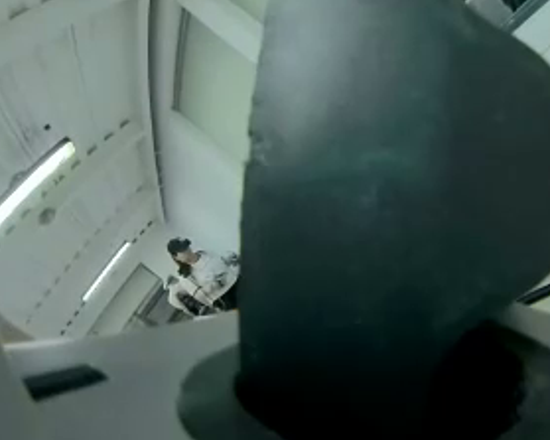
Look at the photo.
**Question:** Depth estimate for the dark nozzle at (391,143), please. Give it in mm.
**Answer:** 52 mm

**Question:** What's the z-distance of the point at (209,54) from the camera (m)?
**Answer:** 2.413 m

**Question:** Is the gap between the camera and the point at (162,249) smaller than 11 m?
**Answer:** yes

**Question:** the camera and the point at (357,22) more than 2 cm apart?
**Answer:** yes

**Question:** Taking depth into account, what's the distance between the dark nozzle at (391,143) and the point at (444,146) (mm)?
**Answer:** 11 mm

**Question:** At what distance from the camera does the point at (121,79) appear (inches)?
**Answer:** 110.9 in

